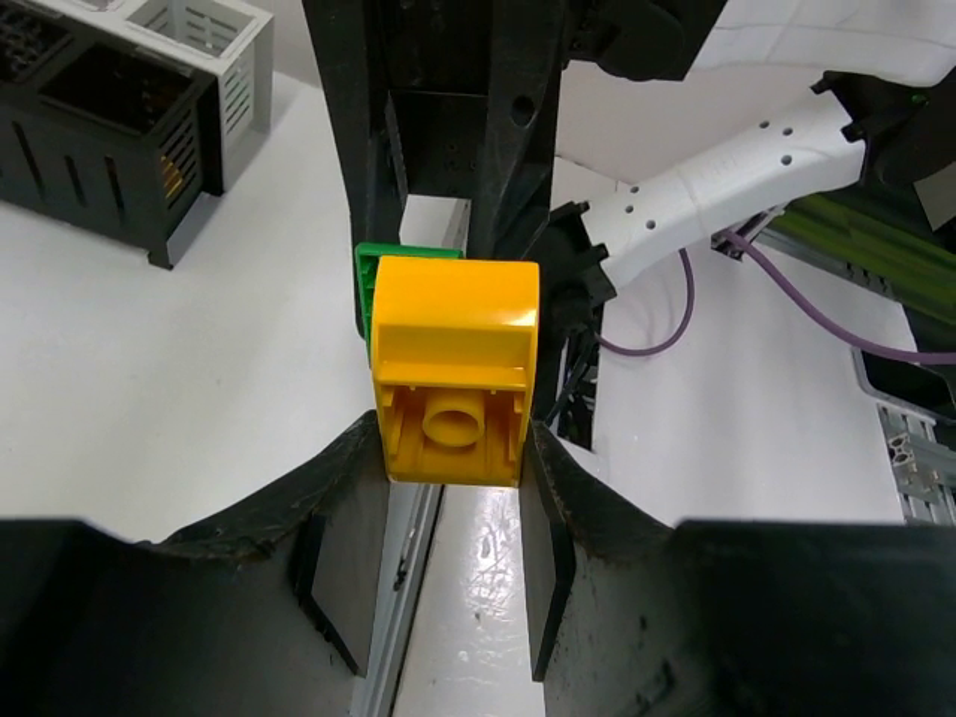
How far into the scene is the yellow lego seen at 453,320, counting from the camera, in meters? 0.112m.
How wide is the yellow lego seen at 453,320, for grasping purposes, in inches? I'd put it at 1.3in.
